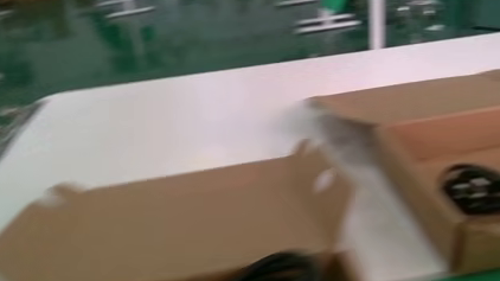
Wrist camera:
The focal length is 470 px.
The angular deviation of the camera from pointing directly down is 64°.
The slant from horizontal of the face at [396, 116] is 8°.
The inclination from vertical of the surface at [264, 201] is 80°.
